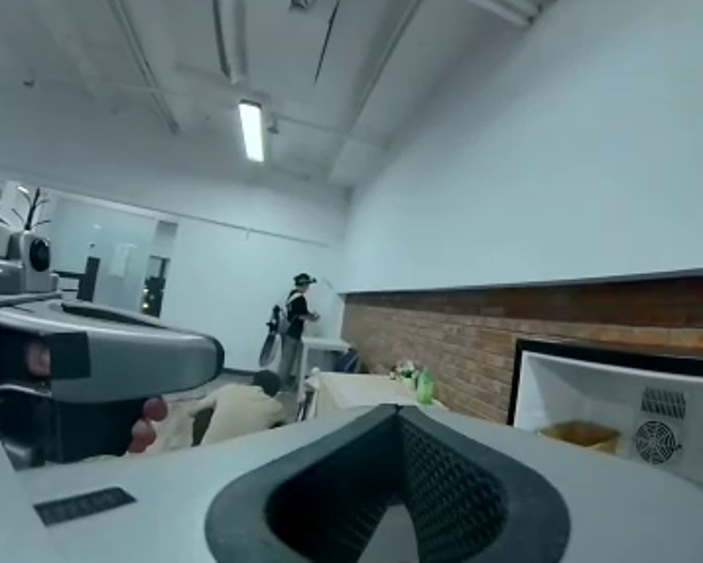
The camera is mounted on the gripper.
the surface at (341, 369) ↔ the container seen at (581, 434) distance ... 273.8cm
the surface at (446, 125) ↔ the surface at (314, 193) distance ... 309.4cm
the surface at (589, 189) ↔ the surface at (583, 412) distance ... 70.1cm
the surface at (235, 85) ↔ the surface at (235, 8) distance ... 171.5cm
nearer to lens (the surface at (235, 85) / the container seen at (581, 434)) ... the container seen at (581, 434)
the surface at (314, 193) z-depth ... 466.4cm
